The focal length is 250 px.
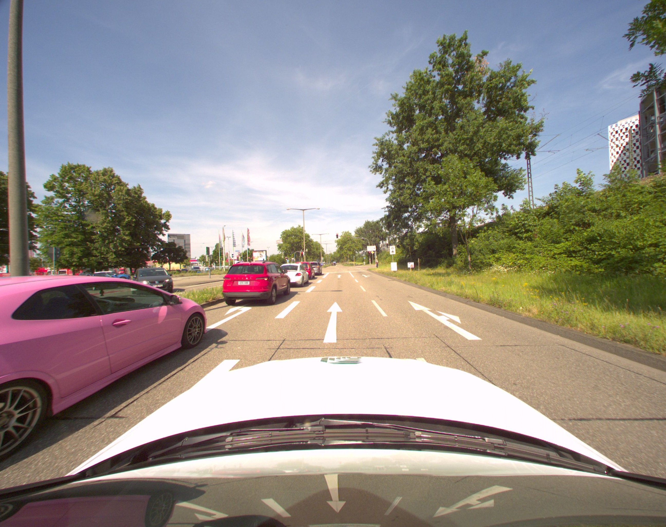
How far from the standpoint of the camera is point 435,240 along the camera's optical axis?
1318 inches

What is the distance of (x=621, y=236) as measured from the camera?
378 inches

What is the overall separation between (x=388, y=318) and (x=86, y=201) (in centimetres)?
7297

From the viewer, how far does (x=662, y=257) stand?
8.73 metres

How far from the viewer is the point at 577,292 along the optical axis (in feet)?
26.6

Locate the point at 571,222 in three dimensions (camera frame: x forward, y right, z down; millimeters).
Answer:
(14195, 13314, -2221)

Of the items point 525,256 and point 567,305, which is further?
point 525,256

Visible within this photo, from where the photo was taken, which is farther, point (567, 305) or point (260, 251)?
point (260, 251)

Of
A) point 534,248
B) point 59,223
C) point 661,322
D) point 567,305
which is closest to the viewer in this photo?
point 661,322

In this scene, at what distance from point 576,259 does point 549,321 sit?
28.2ft

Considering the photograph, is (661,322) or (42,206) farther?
(42,206)

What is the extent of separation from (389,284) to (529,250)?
8252mm

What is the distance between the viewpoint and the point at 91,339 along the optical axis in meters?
2.67

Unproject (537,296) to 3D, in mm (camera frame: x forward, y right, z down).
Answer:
(6707, 5385, 906)

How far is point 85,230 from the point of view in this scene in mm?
49202

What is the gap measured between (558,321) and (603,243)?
819 cm

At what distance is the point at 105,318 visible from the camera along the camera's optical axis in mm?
2906

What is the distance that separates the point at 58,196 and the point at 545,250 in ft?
231

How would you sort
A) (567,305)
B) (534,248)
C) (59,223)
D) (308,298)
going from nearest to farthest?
1. (567,305)
2. (308,298)
3. (534,248)
4. (59,223)

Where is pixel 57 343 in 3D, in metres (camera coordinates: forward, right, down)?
(2.37, -2.66, 0.76)

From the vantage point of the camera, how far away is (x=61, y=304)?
270cm

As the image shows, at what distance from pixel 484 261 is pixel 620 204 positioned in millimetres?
7828

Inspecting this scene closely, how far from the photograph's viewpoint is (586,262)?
38.0 feet
